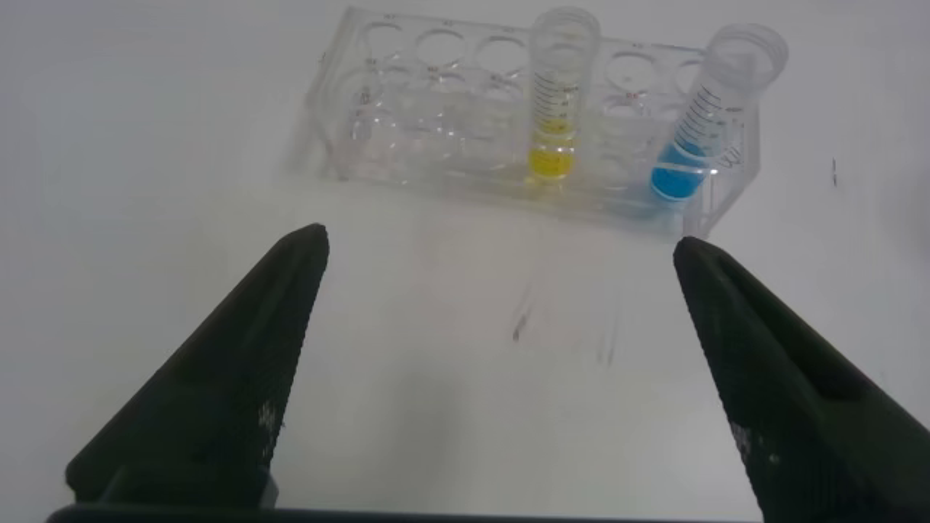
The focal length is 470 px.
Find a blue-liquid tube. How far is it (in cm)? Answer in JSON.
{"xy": [747, 50], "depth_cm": 19.4}
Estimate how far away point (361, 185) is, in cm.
32.5
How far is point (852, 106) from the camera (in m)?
0.33
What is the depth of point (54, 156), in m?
0.36
